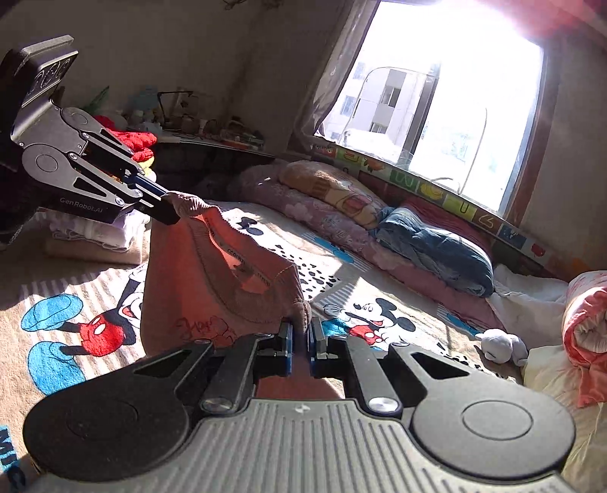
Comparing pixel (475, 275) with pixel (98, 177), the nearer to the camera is pixel (98, 177).
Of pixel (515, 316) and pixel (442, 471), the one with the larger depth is pixel (515, 316).
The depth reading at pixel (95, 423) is 4 cm.
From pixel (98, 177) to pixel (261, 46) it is 231 cm.
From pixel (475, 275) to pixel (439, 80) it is 120 cm.
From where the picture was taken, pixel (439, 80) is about 132 cm away.
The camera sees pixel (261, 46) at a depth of 179 cm.
